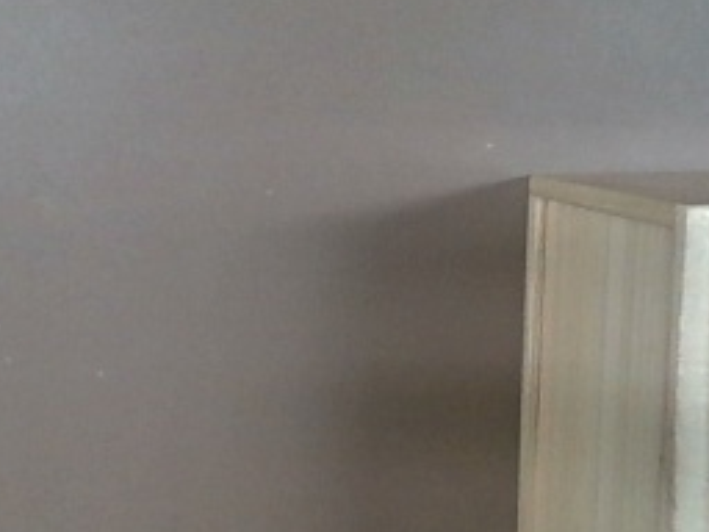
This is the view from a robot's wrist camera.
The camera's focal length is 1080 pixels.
<question>Of pixel column 666, row 145 and pixel column 585, row 475, which lies nearer to the camera?</question>
<answer>pixel column 585, row 475</answer>
<question>What is the true 3D distance from pixel column 319, row 475 to pixel column 402, row 270? No need to be exact. Write numbers in words.</question>
<answer>thirteen centimetres</answer>
<question>Using depth, how far is pixel column 666, row 145 from pixel column 452, row 59? No need to be exact. Write numbers in words.</question>
<answer>thirteen centimetres</answer>
<question>Say the depth of pixel column 402, row 270. No need to be exact. Write numbers in words.</question>
<answer>sixty-three centimetres</answer>
<question>28 centimetres — is pixel column 15, row 286 closer than that to the camera?</question>
<answer>no</answer>
<question>what depth is pixel column 319, row 475 at
No need to be exact. Write numbers in words.</question>
<answer>sixty-four centimetres</answer>
<question>depth of pixel column 452, row 59
No need to be exact. Write numbers in words.</question>
<answer>sixty-two centimetres</answer>
<question>At what distance from the camera does pixel column 535, row 433 appear? No need to be exact. Write numbers in words.</question>
<answer>sixty-three centimetres</answer>
